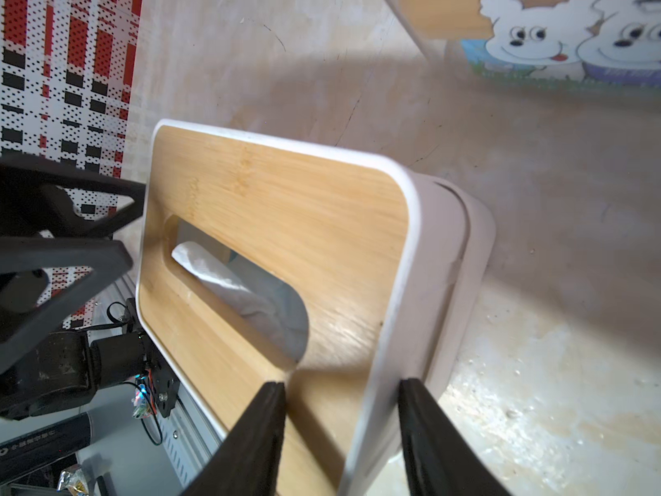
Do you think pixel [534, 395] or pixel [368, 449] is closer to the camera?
Pixel [368, 449] is in front.

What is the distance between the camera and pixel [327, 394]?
About 9.3 cm from the camera.

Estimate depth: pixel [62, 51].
Close to 47.8 cm.

